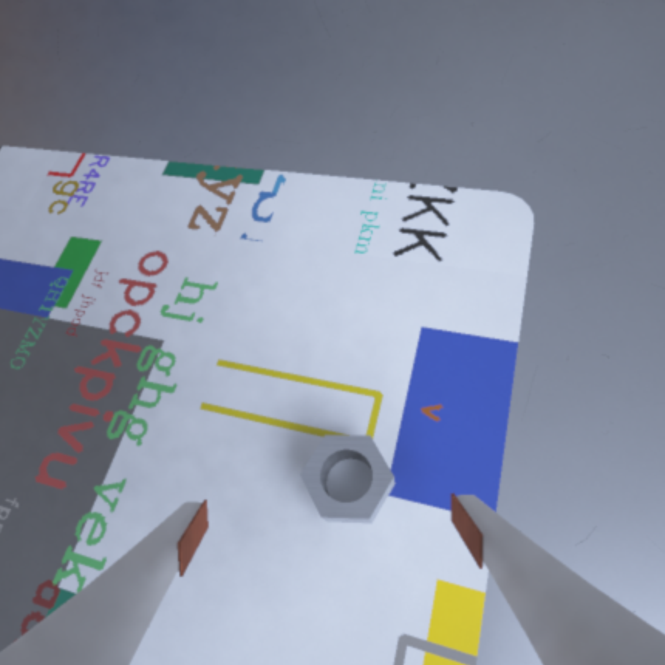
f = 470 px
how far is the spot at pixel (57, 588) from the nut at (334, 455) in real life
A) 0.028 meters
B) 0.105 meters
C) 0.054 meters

B

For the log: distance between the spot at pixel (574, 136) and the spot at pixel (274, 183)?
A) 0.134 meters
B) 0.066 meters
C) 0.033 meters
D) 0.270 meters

A

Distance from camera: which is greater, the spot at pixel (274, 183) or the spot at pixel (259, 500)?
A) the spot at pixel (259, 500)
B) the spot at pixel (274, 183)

B

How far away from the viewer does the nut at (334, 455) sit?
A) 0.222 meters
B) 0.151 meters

B

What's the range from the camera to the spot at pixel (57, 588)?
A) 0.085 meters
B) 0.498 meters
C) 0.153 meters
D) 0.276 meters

C

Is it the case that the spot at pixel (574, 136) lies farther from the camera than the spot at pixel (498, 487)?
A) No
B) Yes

B

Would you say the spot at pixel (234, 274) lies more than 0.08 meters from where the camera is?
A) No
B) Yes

B

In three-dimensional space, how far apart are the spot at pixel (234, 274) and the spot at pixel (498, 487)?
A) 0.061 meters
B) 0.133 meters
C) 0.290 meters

B

